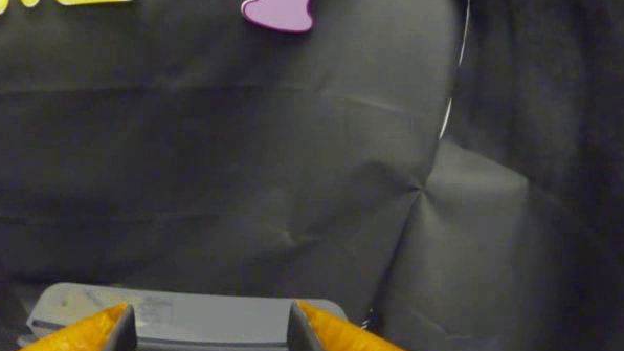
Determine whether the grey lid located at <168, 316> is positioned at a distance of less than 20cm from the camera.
no

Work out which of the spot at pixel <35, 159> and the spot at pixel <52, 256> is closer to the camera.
the spot at pixel <35, 159>

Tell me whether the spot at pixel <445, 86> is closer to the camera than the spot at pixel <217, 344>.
no

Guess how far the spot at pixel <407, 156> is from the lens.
around 66.6cm

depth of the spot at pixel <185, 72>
around 56.1cm

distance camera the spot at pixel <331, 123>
around 70.3cm

